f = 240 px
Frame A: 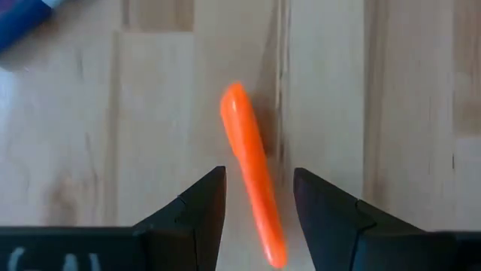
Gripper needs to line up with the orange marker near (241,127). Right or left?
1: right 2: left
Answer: 2
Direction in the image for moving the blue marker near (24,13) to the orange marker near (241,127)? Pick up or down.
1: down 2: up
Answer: 1
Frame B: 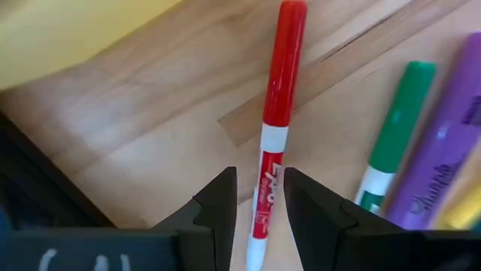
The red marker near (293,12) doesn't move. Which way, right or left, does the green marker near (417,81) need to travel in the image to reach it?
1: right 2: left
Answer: 2
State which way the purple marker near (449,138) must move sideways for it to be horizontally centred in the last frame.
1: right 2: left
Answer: 2
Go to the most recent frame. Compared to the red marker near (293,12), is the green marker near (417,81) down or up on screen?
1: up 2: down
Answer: 2
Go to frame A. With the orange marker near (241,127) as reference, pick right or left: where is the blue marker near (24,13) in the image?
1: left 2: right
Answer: 1
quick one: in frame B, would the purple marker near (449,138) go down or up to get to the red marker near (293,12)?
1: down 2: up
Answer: 2
